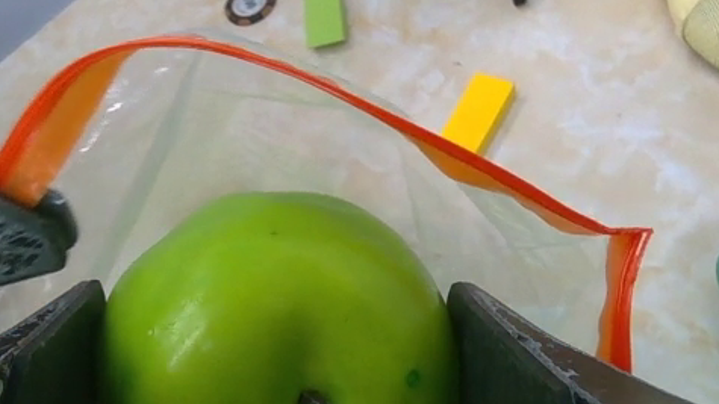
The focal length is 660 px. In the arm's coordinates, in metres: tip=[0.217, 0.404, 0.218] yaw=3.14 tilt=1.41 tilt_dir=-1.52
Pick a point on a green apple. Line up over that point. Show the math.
Green apple: pixel (279, 385)
Spot straight below the gripper: (282, 297)
Offset right in the image: about 0.008 m
Offset up in the image: about -0.027 m
Image right, in the arm's axes = (cos(yaw), sin(yaw)) = (cos(3.14), sin(3.14)) = (-1.000, 0.002)
Image up, in the arm's axes = (-sin(yaw), cos(yaw)) = (-0.002, -1.000)
Move = offset right * image right + offset up * image up = 0.008 * (-1.000, 0.002) + (-0.027) * (-0.002, -1.000) = (-0.008, 0.027) m
Target = tip + move = (0.217, 0.404) + (-0.008, 0.027) = (0.209, 0.431) m
Distance to move = sqrt((-0.008)^2 + 0.027^2) = 0.028 m
Lined up before moving (within 0.02 m)? 0.028 >= 0.02, so no
